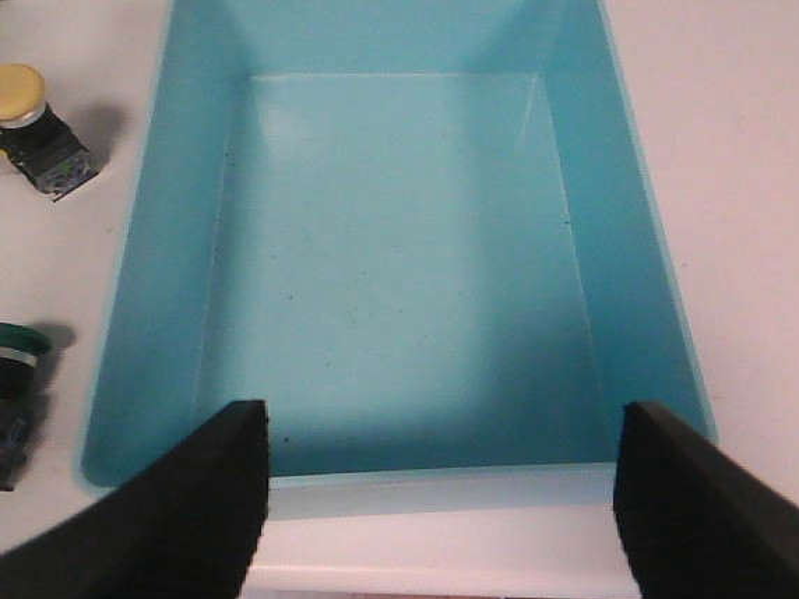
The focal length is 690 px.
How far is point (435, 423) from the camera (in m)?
0.361
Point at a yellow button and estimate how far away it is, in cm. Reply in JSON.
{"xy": [20, 81], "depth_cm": 36.9}
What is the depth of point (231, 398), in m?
0.361
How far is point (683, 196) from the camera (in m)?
0.452
